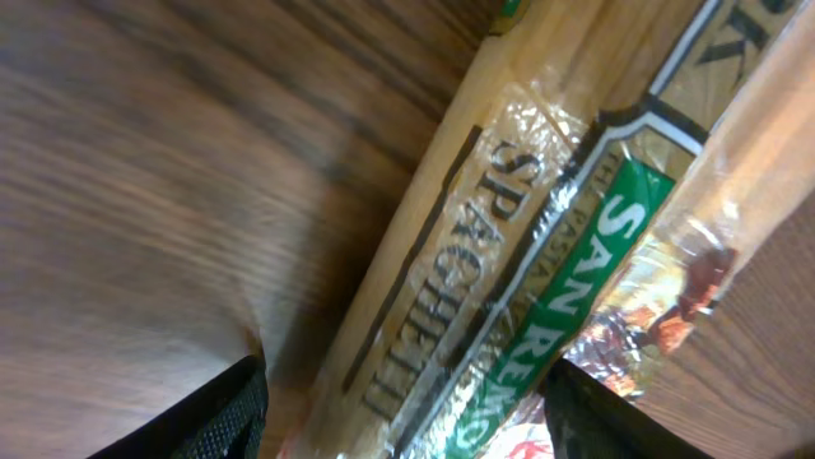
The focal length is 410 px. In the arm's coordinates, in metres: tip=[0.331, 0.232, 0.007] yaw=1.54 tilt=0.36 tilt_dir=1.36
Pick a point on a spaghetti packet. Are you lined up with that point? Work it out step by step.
Spaghetti packet: at (511, 242)
Going straight down, the gripper lands at: (402, 379)
Gap right in the picture ≈ 0.015 m
Gap up in the picture ≈ 0.039 m
Picture right, in the arm's axes = (cos(yaw), sin(yaw)) = (cos(1.54), sin(1.54)) = (0.031, 1.000)
Picture up, in the arm's axes = (-sin(yaw), cos(yaw)) = (-1.000, 0.031)
Move = gap right * picture right + gap up * picture up = 0.015 * (0.031, 1.000) + 0.039 * (-1.000, 0.031) = (-0.039, 0.016) m
Target = tip + move = (0.331, 0.232) + (-0.039, 0.016) = (0.292, 0.248) m
Length of the move = sqrt((-0.039)^2 + 0.016^2) = 0.042 m
Lined up (within 0.02 m)? 0.042 >= 0.02, so no
